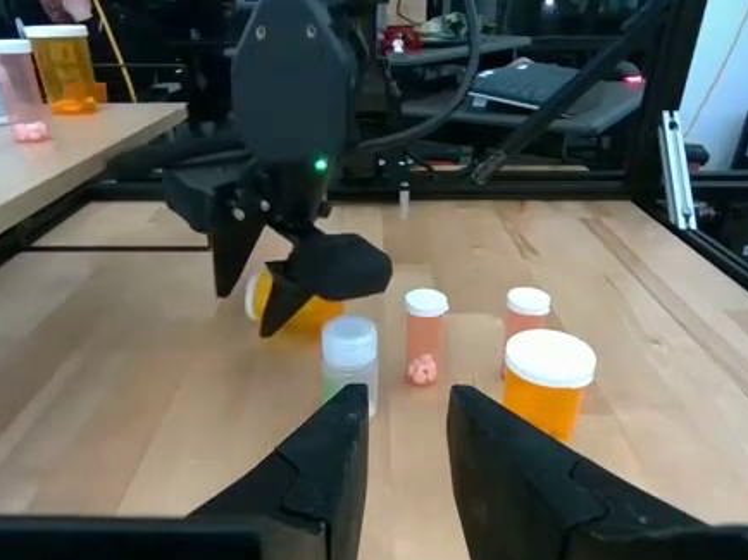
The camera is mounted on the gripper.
The estimated width of the white cap at (548,355) is 4.4 centimeters.
